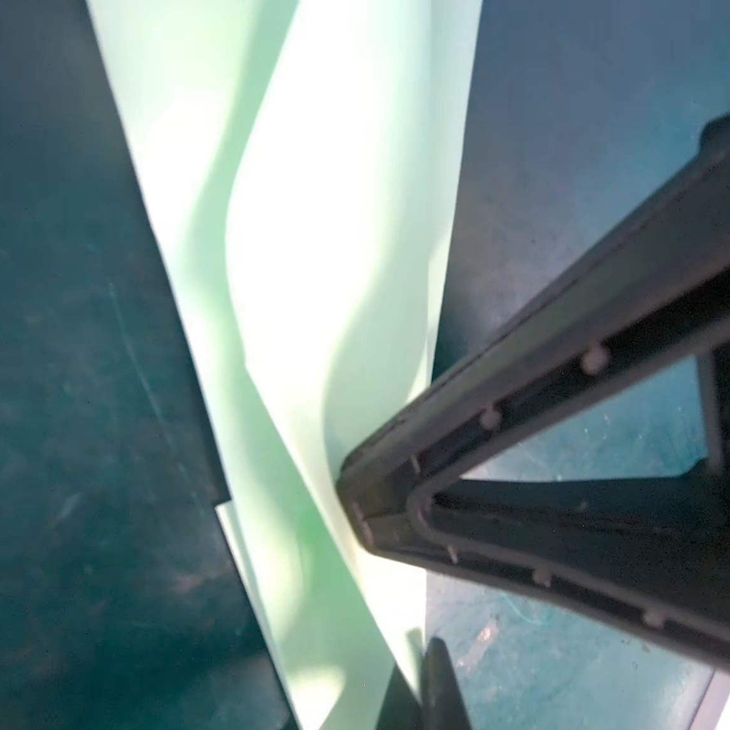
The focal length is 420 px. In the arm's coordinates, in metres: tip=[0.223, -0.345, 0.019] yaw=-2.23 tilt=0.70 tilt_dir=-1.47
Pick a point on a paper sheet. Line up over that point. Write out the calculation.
Paper sheet: at (294, 112)
Spot straight below the gripper: (402, 629)
Error right in the picture ≈ -0.025 m
Error up in the picture ≈ 0.104 m
Picture right, in the arm's axes = (cos(yaw), sin(yaw)) = (cos(-2.23), sin(-2.23)) = (-0.612, -0.790)
Picture up, in the arm's axes = (-sin(yaw), cos(yaw)) = (0.790, -0.612)
Move = error right · picture right + error up · picture up = -0.025 · (-0.612, -0.790) + 0.104 · (0.790, -0.612) = (0.097, -0.044) m
New position = tip + move = (0.223, -0.345) + (0.097, -0.044) = (0.320, -0.389) m
Distance to move = √(0.097² + (-0.044)²) = 0.107 m
Lined up already (within 0.02 m)? 0.107 ≥ 0.02, so no
